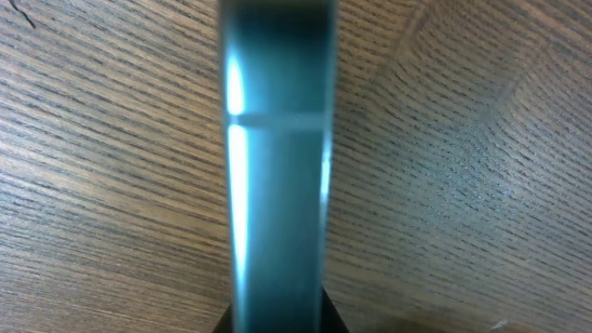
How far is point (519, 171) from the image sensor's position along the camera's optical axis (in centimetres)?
11.7

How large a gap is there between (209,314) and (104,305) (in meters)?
0.035

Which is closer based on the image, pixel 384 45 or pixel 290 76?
pixel 290 76

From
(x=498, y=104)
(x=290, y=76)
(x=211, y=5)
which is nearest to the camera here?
(x=290, y=76)

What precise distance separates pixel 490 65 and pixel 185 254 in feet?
0.353

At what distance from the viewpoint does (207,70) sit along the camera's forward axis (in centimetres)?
9.0

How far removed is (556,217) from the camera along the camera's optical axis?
0.128 m

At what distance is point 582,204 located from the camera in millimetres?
127

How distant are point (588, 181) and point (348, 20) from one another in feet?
0.340

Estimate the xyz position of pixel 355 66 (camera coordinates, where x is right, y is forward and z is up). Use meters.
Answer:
(0.016, 0.095, 0.027)

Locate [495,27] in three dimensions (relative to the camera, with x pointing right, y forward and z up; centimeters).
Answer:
(5.4, 9.7, 3.8)

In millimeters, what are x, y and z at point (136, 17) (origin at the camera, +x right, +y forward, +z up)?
(-38, 82, 35)

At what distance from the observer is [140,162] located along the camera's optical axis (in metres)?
0.096

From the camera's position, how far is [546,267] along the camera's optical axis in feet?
0.452

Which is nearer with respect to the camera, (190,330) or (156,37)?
(156,37)

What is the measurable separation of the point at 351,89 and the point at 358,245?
0.053 meters

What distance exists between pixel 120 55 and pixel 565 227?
0.518ft

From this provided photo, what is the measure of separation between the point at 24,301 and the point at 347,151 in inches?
4.46

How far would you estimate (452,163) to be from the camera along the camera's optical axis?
112 millimetres

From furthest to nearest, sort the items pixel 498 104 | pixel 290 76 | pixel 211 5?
pixel 498 104, pixel 211 5, pixel 290 76

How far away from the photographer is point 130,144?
9.4 centimetres

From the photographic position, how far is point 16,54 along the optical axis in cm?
8.1

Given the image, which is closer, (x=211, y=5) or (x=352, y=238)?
(x=211, y=5)
